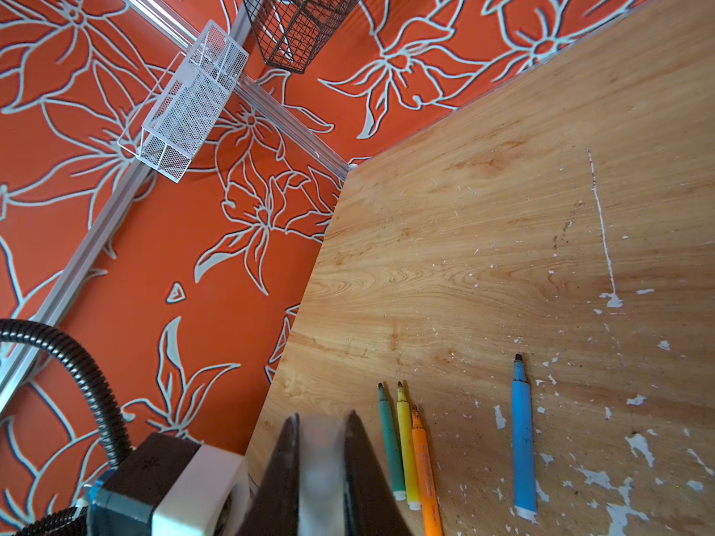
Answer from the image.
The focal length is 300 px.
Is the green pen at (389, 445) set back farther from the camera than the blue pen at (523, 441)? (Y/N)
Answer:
Y
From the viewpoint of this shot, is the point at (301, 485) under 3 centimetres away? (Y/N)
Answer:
N
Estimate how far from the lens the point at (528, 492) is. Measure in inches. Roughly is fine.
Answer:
10 inches
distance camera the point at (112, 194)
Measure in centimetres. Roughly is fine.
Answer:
50 centimetres
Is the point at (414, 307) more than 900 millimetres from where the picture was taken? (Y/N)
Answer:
N
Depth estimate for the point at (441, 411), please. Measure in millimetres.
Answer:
358 millimetres
